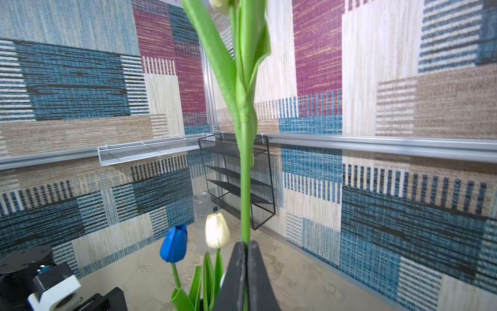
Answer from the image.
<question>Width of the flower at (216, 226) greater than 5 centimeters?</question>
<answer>no</answer>
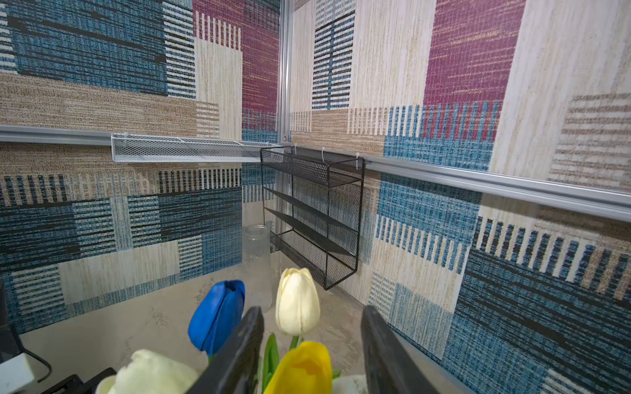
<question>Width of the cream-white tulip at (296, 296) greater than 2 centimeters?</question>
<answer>yes</answer>
